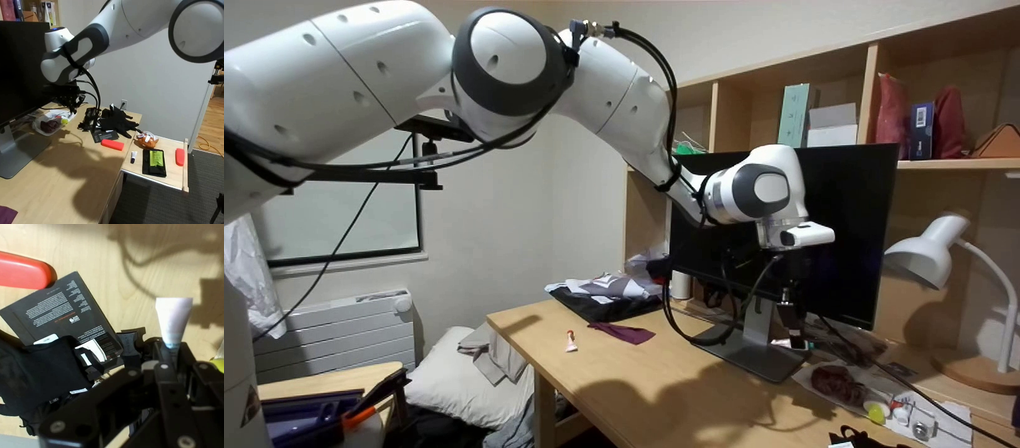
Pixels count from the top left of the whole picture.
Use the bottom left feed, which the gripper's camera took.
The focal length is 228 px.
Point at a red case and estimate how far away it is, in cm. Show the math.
Location: (2, 267)
Edge pixels: (2, 286), (7, 252)
Span in pixels = √((7 − 2)² + (286 − 252)²) = 34 px
Actual span ≈ 4.1 cm
Depth = focal length × actual span ÷ span in pixels = 228 × 4.1 ÷ 34 = 27.5 cm
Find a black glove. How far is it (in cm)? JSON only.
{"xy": [46, 376], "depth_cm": 33.7}
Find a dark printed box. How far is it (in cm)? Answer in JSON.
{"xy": [64, 317], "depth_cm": 31.9}
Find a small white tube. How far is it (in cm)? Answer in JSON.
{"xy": [173, 317], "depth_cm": 15.8}
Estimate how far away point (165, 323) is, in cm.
16.0
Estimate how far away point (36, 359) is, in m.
0.333
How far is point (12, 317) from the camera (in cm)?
31.7
